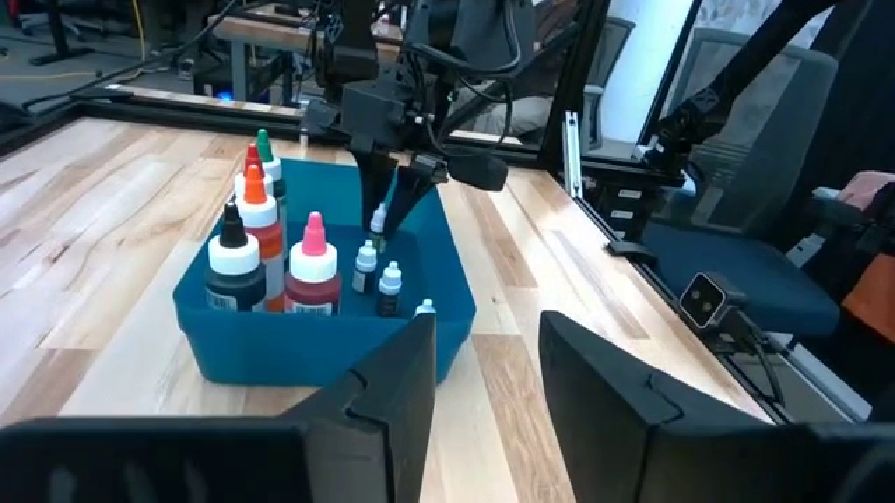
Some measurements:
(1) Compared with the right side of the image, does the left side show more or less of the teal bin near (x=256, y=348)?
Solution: more
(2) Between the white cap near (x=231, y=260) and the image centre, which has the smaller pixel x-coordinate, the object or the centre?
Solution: the object
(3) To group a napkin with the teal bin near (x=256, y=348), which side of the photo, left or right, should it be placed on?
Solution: left
